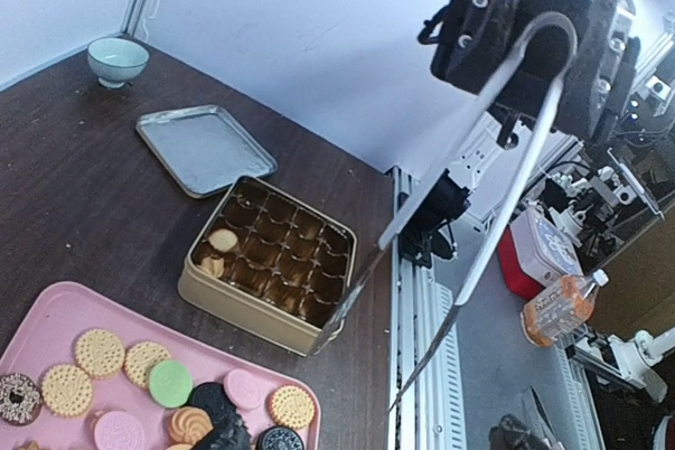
Q: If I want to set a napkin beside the tan ridged cookie seen at [68, 393] on the side facing the black cookie seen at [280, 446], which side of the tan ridged cookie seen at [68, 393] is that in the image, left or right?
A: right
Q: If a tool sweeps the black cookie seen at [280, 446] rightward in the camera image, does the black cookie seen at [280, 446] get closer to the tan ridged cookie seen at [68, 393]?
A: no
